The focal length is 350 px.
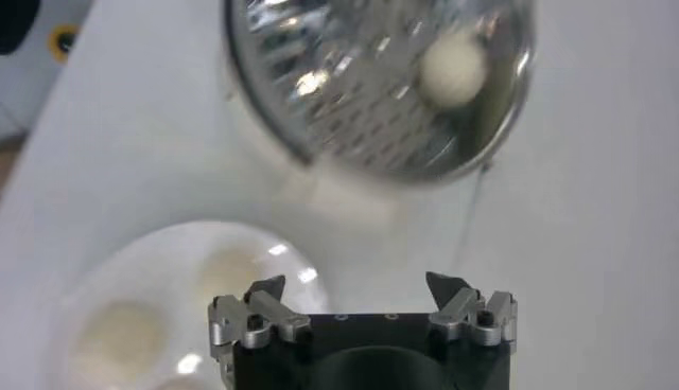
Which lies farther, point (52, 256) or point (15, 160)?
point (15, 160)

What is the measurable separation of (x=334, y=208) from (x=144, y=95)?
0.272m

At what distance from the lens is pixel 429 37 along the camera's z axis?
38.1cm

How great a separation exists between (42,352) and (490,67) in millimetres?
558

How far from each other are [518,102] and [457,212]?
0.277 m

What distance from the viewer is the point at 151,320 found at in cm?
40.1

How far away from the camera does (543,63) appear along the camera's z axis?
0.601m

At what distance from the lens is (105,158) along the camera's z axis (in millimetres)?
383

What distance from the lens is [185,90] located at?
16.34 inches

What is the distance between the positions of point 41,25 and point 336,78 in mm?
831

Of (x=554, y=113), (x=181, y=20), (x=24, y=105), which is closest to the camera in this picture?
(x=181, y=20)

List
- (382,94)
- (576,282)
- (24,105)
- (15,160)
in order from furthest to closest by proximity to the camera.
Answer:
1. (15,160)
2. (24,105)
3. (576,282)
4. (382,94)

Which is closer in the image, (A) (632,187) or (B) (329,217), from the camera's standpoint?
(B) (329,217)

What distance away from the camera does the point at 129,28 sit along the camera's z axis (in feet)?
1.283

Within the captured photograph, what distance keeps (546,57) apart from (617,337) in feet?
1.992

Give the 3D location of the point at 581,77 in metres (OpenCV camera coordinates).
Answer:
(0.433, -0.223, 0.624)

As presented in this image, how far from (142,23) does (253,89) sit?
21.5cm

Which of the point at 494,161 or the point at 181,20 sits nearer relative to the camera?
the point at 181,20

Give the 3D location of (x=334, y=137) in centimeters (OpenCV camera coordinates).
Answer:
(-0.7, -6.2, 33.6)

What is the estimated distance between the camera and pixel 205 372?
0.428m

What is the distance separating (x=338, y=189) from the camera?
1.643 ft

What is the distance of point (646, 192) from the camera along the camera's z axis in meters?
0.697

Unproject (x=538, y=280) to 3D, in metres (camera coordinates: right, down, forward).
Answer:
(0.363, 0.146, 0.642)
